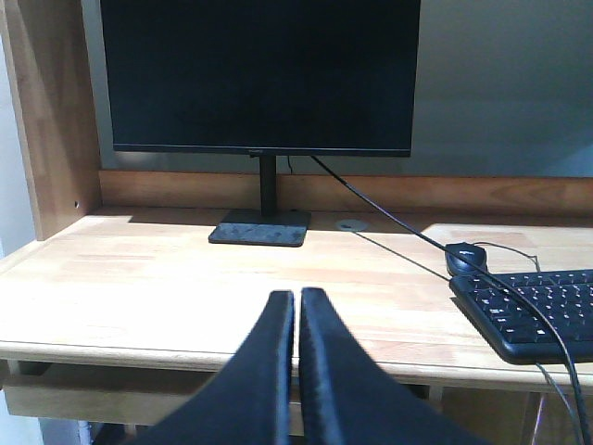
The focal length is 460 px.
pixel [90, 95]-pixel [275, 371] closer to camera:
pixel [275, 371]
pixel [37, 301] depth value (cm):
62
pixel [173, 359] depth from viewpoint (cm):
52
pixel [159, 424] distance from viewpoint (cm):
6
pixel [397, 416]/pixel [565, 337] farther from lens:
pixel [565, 337]
